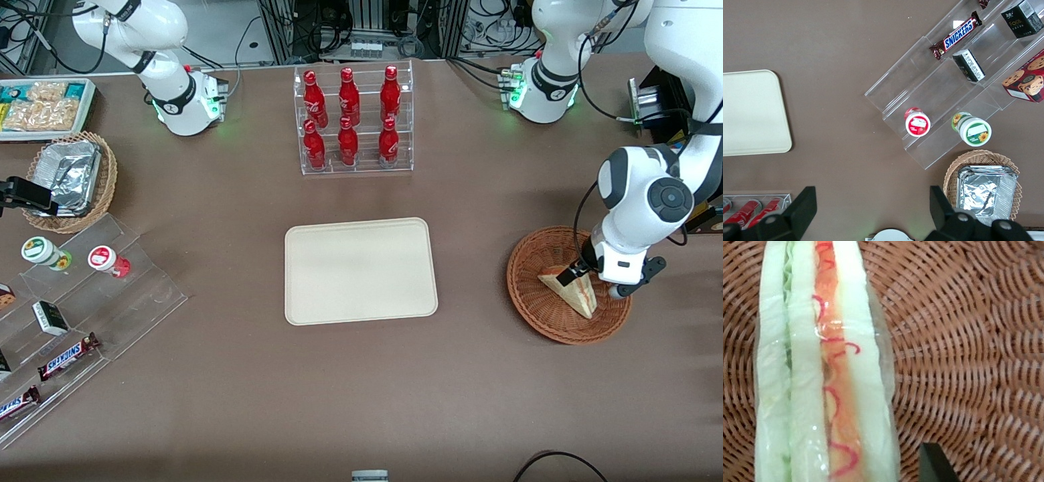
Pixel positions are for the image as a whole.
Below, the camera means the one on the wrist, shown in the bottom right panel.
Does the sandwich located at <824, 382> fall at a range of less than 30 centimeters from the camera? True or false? true
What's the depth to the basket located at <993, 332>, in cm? 24.1 centimeters
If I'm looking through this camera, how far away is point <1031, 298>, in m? 0.214 meters
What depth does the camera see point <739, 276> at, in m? 0.215 meters
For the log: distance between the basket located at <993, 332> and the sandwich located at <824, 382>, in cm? 14.1 centimeters
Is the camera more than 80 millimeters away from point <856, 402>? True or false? true
